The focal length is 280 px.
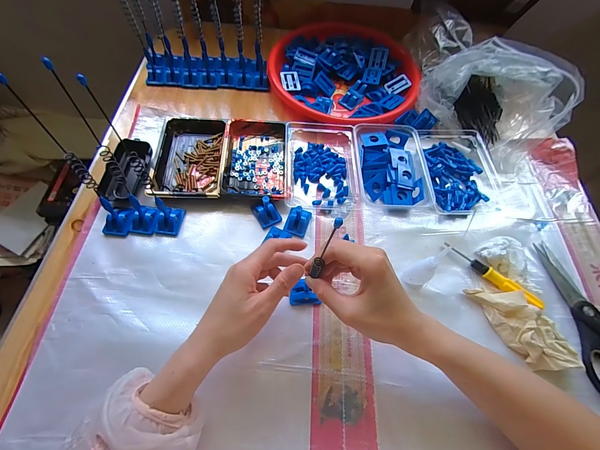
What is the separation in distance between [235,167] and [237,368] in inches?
11.85

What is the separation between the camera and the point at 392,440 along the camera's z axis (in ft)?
1.025

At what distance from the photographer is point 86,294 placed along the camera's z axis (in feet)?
1.190

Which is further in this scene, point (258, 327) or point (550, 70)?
point (550, 70)

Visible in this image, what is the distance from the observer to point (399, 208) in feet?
1.472

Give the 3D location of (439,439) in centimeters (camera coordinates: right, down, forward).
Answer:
(15.9, 24.4, 31.7)

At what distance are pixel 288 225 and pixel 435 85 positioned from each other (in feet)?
1.288

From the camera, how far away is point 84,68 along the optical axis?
1.206 m

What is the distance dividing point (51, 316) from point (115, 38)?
1.367 meters

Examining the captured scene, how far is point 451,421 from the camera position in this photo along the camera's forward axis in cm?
32.4

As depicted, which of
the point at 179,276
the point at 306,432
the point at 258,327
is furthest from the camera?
the point at 179,276

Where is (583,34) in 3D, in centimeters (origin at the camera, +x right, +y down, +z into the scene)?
(103.8, -70.0, 102.4)

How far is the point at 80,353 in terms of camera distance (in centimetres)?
33.0

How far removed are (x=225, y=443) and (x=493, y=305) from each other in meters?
0.368

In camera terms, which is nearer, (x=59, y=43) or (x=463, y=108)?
(x=463, y=108)

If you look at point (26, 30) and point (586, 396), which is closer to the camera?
point (586, 396)

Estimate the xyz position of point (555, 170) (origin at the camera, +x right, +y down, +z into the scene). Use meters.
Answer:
(0.473, -0.100, 0.518)

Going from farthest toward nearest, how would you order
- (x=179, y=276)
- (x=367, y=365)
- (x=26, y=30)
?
(x=26, y=30) > (x=179, y=276) > (x=367, y=365)

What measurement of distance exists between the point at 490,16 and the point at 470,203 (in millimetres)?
491

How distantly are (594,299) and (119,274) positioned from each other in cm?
67.7

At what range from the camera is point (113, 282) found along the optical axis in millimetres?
372

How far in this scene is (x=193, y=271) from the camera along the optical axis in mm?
387

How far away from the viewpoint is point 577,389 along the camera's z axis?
0.353 meters
